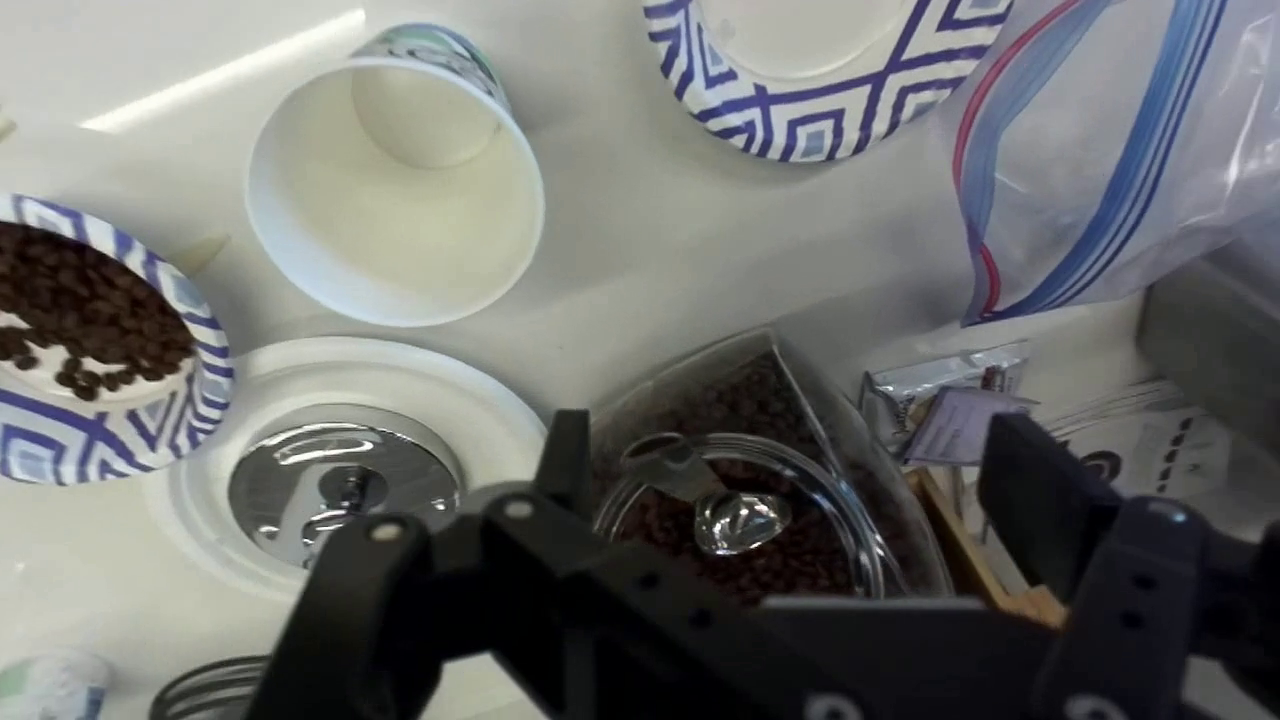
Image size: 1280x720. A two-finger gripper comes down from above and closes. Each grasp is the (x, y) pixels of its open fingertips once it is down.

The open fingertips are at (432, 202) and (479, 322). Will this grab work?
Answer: Yes

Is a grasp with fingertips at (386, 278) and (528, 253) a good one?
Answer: No

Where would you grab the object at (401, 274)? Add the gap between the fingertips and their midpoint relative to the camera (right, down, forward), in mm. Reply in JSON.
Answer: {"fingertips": [[467, 187], [562, 219]], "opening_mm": 35, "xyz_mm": [-46, -56, 260]}

